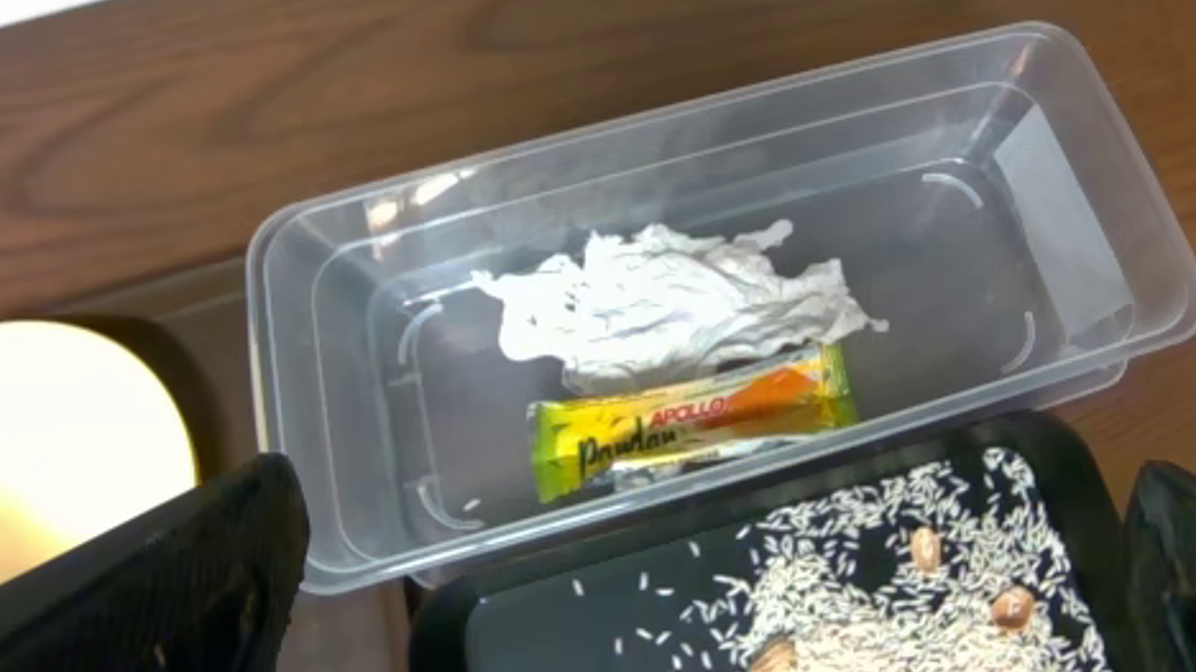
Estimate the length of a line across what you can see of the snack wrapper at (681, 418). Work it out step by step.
Physical size ≈ 13.4 cm
Edges: (531, 455), (846, 378)
Size in pixels = √((846 − 531)² + (455 − 378)²) = 324 px
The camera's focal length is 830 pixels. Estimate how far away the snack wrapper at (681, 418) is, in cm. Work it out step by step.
Depth = focal length × physical size ÷ size in pixels = 830 × 13.4 ÷ 324 = 34.3 cm
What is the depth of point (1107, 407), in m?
0.369
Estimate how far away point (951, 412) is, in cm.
28.5
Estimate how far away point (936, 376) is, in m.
0.371
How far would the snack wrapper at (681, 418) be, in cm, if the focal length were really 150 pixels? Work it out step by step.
Depth = focal length × physical size ÷ size in pixels = 150 × 13.4 ÷ 324 = 6.2 cm
